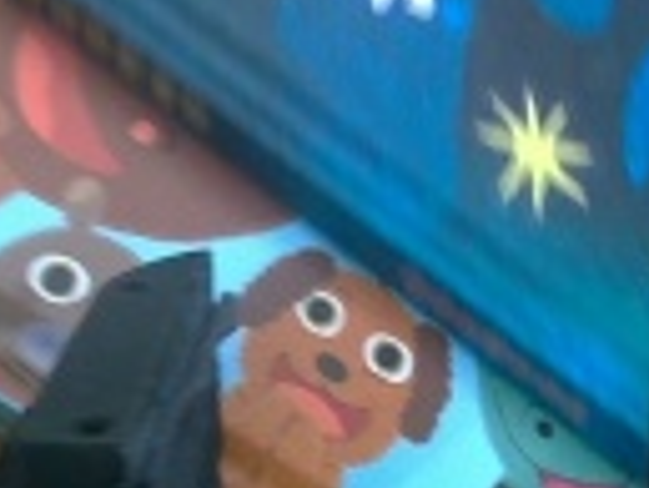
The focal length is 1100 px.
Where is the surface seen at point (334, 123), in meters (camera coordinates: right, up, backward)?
(0.001, 0.015, -0.139)

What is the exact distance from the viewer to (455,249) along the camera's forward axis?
137 millimetres

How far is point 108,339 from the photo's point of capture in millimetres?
86

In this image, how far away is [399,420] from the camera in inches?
5.10

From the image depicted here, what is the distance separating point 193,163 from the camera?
134 millimetres

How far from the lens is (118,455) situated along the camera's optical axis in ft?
0.228

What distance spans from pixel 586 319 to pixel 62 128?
2.72 inches

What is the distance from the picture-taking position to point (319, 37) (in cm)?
14.3

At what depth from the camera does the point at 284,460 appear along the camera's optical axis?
0.122m

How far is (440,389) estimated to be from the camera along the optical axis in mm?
134

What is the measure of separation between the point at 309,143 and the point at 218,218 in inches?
0.58

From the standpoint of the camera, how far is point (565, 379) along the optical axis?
13.6 cm

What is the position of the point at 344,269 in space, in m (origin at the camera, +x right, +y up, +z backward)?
(0.003, -0.003, -0.136)

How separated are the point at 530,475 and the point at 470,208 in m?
0.034

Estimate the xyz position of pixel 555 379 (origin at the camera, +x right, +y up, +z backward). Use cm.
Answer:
(2.9, -1.7, -13.6)

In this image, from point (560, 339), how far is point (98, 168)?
0.061m
